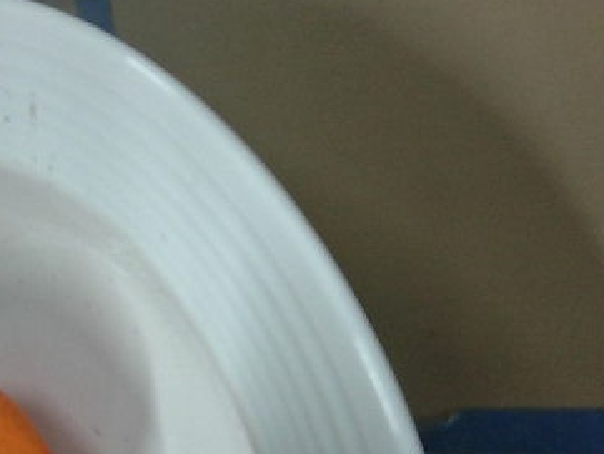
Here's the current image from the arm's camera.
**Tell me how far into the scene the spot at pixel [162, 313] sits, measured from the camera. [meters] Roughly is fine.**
approximately 0.15 m

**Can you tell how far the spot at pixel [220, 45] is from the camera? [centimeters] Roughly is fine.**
approximately 17 cm

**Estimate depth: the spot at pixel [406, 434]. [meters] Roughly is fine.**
approximately 0.11 m

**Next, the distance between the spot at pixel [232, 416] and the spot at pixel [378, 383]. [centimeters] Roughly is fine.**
approximately 5 cm

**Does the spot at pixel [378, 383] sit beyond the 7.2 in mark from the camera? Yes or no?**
no

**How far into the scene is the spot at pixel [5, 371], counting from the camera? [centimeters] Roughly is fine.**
approximately 18 cm

